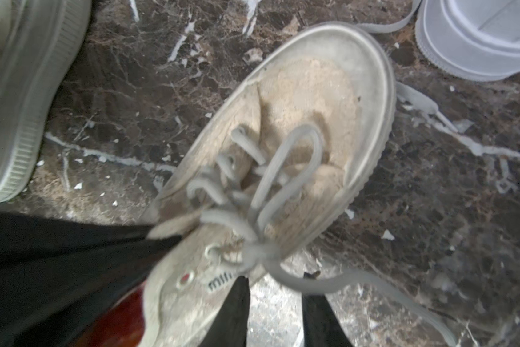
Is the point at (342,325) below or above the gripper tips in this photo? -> below
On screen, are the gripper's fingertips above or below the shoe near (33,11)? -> below
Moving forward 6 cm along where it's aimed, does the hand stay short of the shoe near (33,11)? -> yes
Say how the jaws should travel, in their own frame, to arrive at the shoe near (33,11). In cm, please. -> left by 19.7 cm / up by 11.9 cm / forward by 14.1 cm
